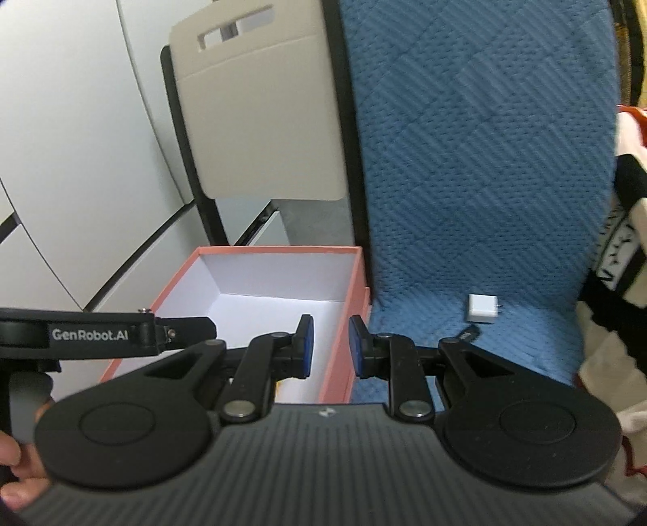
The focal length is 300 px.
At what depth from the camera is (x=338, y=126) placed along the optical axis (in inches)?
14.20

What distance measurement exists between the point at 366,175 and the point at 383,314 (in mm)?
223

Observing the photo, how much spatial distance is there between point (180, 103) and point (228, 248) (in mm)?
275

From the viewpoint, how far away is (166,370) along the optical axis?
0.231 feet

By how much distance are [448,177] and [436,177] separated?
0.015 meters

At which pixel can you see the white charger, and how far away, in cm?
(483, 308), 40.7 cm

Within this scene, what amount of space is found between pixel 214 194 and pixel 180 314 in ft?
0.742

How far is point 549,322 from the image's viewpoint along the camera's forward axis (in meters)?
0.377

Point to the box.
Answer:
[342, 324]

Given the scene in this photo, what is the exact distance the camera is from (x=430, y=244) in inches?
16.12

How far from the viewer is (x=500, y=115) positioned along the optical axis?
0.929 ft

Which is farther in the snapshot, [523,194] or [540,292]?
[540,292]

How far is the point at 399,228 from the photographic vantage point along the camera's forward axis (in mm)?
404

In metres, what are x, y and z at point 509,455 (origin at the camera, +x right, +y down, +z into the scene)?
(0.033, 0.037, 0.038)

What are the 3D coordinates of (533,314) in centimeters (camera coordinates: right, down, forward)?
(33.2, 10.3, 39.8)

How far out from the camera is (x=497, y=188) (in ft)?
1.085

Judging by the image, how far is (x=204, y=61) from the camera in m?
0.377

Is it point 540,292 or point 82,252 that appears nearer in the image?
point 540,292

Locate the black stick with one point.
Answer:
(469, 335)

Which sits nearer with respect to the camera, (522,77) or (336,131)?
(522,77)
